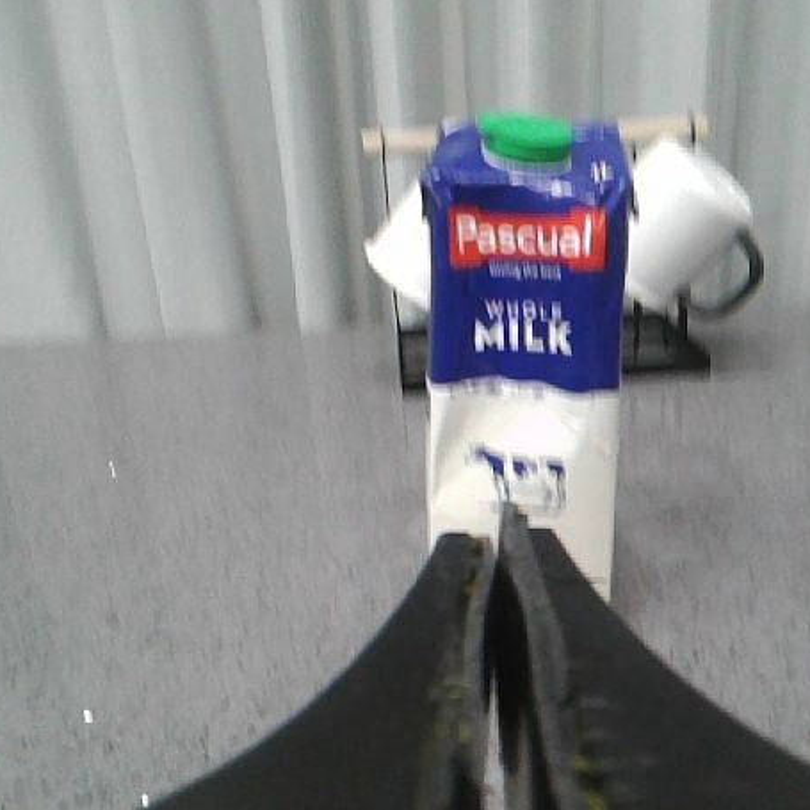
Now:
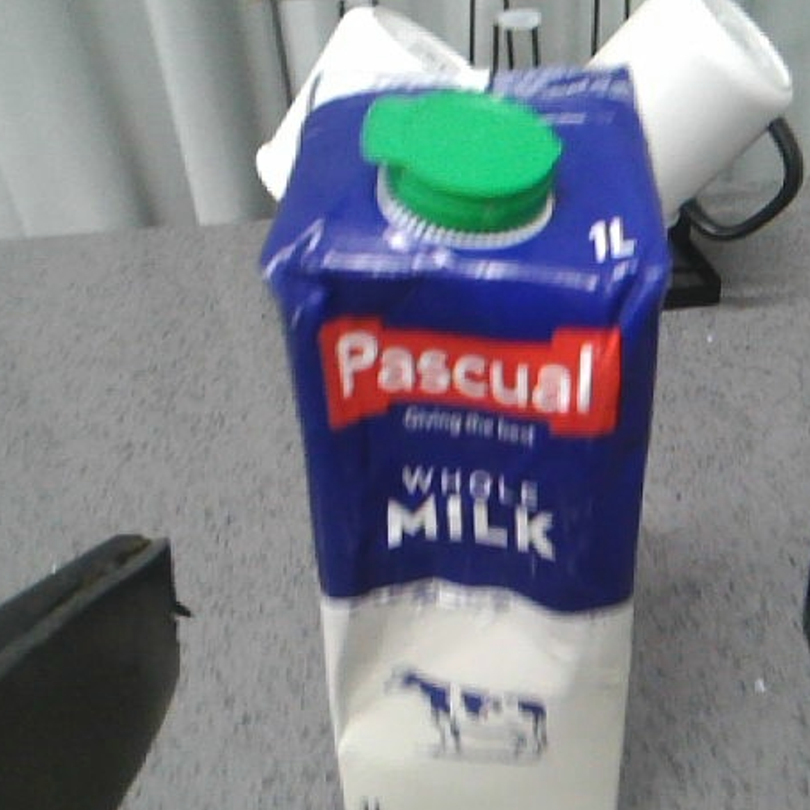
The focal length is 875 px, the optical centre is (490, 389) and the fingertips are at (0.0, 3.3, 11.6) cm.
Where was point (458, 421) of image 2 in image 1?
[518, 267]
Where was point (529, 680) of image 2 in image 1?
[554, 447]
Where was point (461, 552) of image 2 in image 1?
[517, 357]
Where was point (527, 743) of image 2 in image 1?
[553, 498]
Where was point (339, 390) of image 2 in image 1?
[457, 249]
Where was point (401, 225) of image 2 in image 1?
[493, 164]
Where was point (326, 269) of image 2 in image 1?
[455, 180]
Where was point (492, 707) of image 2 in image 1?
[531, 469]
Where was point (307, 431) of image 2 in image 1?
[437, 274]
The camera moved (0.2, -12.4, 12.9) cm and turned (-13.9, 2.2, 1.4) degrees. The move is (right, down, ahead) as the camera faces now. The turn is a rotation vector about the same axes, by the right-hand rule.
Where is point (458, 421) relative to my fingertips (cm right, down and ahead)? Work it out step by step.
In image 1: (518, 267)
Lens distortion: small
With the camera's turn undone = (518, 267) rotated by (13.9, -2.2, -1.4) degrees = (479, 38)
Shift in y = 38 − 421 = -383 px
Pixels from centre = 38 − 389 = -351 px
Depth = (focal length × move down − pixels from centre × move ahead) / shift = (875 × (-12.4) − (-351) × 12.9) / (-383) = (-10850 − (-4527.9)) / (-383) = -6322.1 / (-383) = 16.5 cm
Right of the camera = (x − centre x) × depth / focal length = (458 − 490) × 16.5 / 875 = -0.6 cm
Down from the camera = (y − centre y) × depth / focal length = (421 − 389) × 16.5 / 875 = 0.6 cm
Offset = (right, down, depth) − fingertips = (-0.6, 0.6, 16.5) − (0.0, 3.3, 11.6) = (-0.6, -2.7, 4.9) cm
Between the fingers? no
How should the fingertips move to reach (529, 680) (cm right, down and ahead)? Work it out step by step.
In image 1: (554, 447)
Lens distortion: small
With the camera's turn undone = (554, 447) rotated by (13.9, -2.2, -1.4) degrees = (520, 232)
Shift in y = 232 − 680 = -448 px
Pixels from centre = 232 − 389 = -157 px
Depth = (focal length × move down − pixels from centre × move ahead) / shift = (875 × (-12.4) − (-157) × 12.9) / (-448) = (-10850 − (-2025.3)) / (-448) = -8824.7 / (-448) = 19.7 cm
Right of the camera = (x − centre x) × depth / focal length = (529 − 490) × 19.7 / 875 = 0.9 cm
Down from the camera = (y − centre y) × depth / focal length = (680 − 389) × 19.7 / 875 = 6.6 cm
Offset = (right, down, depth) − fingertips = (0.9, 6.6, 19.7) − (0.0, 3.3, 11.6) = (0.9, 3.3, 8.1) cm
Between the fingers? no
